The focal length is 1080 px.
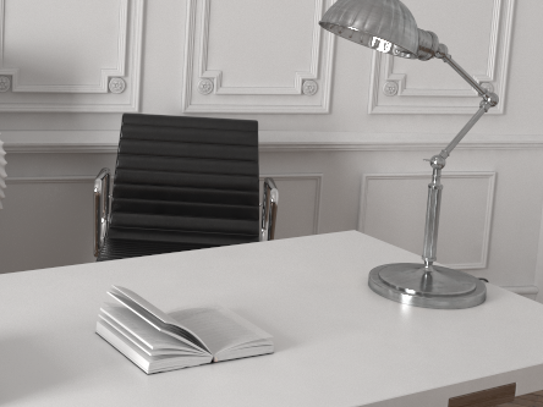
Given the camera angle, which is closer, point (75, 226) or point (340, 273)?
point (340, 273)

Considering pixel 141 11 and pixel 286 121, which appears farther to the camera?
pixel 286 121

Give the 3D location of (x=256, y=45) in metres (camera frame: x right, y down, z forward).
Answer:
(-0.06, -0.59, 4.05)

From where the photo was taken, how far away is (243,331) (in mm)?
2159

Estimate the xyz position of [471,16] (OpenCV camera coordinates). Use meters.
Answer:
(0.79, -0.74, 4.33)

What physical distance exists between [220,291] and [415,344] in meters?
0.46

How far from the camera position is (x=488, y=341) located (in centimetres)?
232

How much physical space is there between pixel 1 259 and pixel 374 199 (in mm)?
1484

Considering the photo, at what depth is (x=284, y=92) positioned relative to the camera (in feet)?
13.5

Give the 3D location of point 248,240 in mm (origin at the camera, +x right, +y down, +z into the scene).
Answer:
(-80, 123, 3729)

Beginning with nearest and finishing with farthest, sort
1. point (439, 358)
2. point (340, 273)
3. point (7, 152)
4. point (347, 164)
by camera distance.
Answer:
1. point (439, 358)
2. point (340, 273)
3. point (7, 152)
4. point (347, 164)

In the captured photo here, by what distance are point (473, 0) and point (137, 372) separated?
277cm

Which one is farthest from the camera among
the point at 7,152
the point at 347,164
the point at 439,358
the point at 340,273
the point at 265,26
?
the point at 347,164

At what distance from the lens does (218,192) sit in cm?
371

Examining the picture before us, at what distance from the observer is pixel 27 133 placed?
380 centimetres

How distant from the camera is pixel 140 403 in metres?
1.88

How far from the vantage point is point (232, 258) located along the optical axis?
2741 millimetres

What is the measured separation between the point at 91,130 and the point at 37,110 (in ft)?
0.71

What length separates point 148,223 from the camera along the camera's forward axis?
3.72m

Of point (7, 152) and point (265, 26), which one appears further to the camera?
point (265, 26)

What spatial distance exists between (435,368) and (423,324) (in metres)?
0.24

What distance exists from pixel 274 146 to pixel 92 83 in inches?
29.4

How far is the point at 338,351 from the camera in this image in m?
2.19
